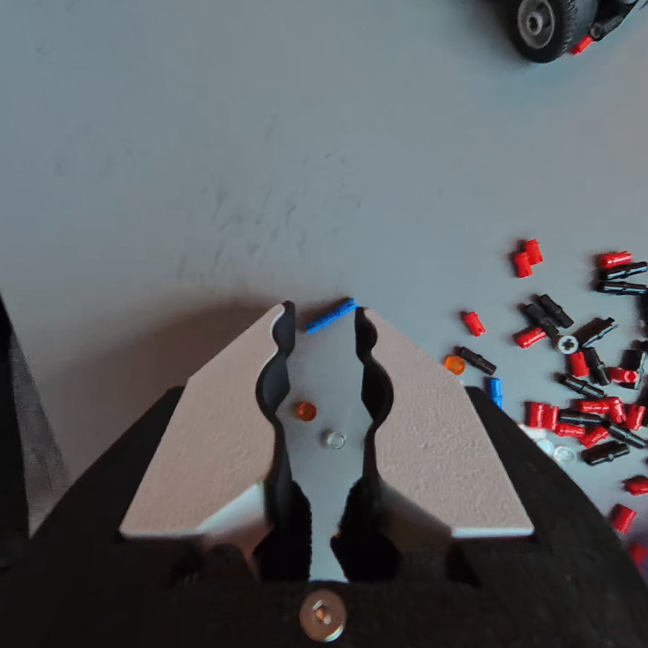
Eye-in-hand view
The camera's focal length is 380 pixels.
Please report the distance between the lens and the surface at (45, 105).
About 18.3 cm.
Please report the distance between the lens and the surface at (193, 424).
About 8.3 cm.
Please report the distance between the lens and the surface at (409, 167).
About 16.8 cm.
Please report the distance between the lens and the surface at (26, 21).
About 18.6 cm.
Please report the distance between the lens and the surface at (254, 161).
About 17.4 cm.
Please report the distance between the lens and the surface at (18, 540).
About 30.7 cm.
